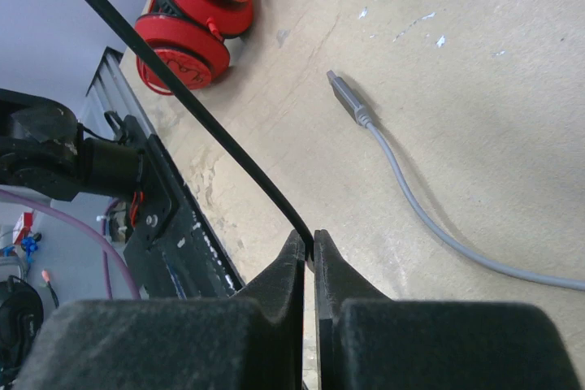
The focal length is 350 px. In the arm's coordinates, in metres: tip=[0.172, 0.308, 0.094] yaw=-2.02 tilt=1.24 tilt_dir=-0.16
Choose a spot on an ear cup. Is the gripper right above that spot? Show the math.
Ear cup: pixel (193, 53)
Spot straight below the gripper: (402, 251)
Gap right in the picture ≈ -0.160 m
Gap up in the picture ≈ 0.180 m
Picture right, in the arm's axes = (cos(yaw), sin(yaw)) = (cos(-2.02), sin(-2.02)) = (-0.434, -0.901)
Picture up, in the arm's axes = (-sin(yaw), cos(yaw)) = (0.901, -0.434)
Move = gap right × picture right + gap up × picture up = -0.160 × (-0.434, -0.901) + 0.180 × (0.901, -0.434) = (0.232, 0.066) m
Goal = tip + move = (0.172, 0.308) + (0.232, 0.066) = (0.404, 0.374) m
Length of the move = √(0.232² + 0.066²) = 0.241 m
Lined up (within 0.02 m)? 0.241 ≥ 0.02, so no
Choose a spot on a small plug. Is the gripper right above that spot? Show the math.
Small plug: pixel (346, 97)
Spot straight below the gripper: (402, 251)
Gap right in the picture ≈ -0.026 m
Gap up in the picture ≈ 0.104 m
Picture right, in the arm's axes = (cos(yaw), sin(yaw)) = (cos(-2.02), sin(-2.02)) = (-0.434, -0.901)
Picture up, in the arm's axes = (-sin(yaw), cos(yaw)) = (0.901, -0.434)
Move = gap right × picture right + gap up × picture up = -0.026 × (-0.434, -0.901) + 0.104 × (0.901, -0.434) = (0.105, -0.022) m
Goal = tip + move = (0.172, 0.308) + (0.105, -0.022) = (0.277, 0.286) m
Length of the move = √(0.105² + (-0.022)²) = 0.107 m
Lined up (within 0.02 m)? 0.107 ≥ 0.02, so no
